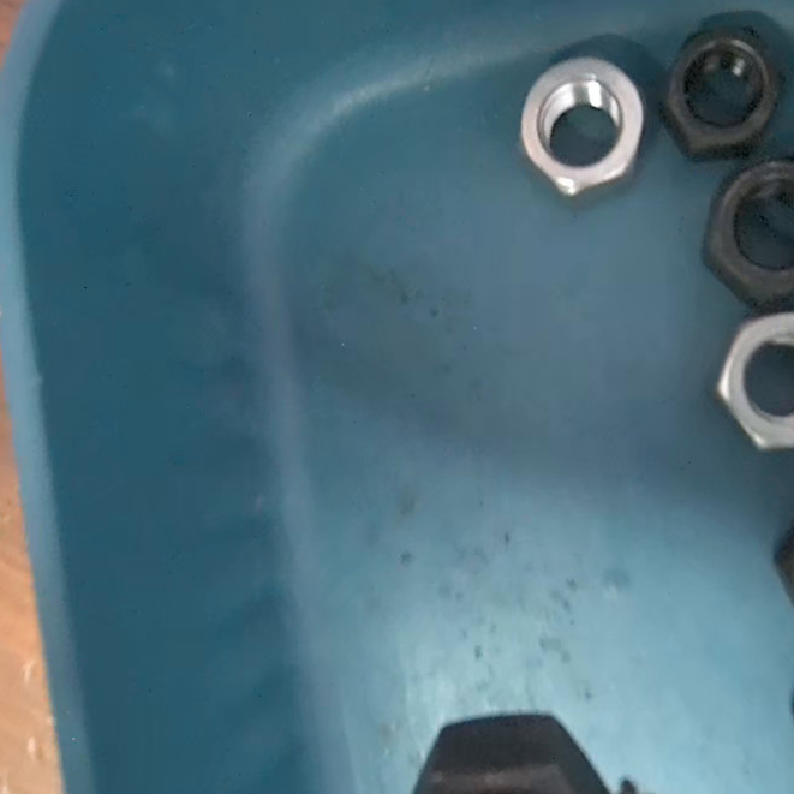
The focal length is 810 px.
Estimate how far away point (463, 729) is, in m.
0.105
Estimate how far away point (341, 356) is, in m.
0.183
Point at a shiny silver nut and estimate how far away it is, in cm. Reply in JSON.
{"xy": [583, 81], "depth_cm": 16.2}
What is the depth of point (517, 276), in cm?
17.7
